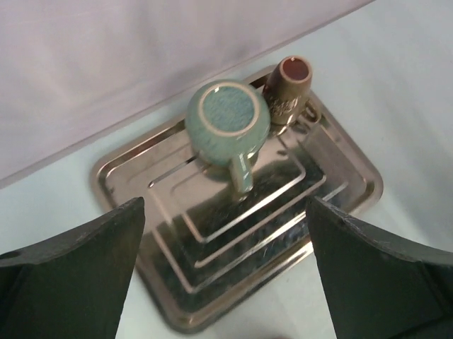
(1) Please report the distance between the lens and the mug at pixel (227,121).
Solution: It's about 31.6 centimetres away.
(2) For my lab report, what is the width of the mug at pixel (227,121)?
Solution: That'd be about 9.6 centimetres.
